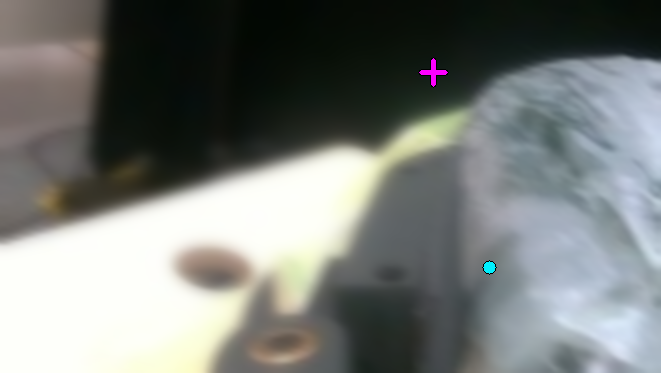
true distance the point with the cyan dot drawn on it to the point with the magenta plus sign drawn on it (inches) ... 55.1
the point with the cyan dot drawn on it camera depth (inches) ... 4.3
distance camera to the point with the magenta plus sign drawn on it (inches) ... 58.3
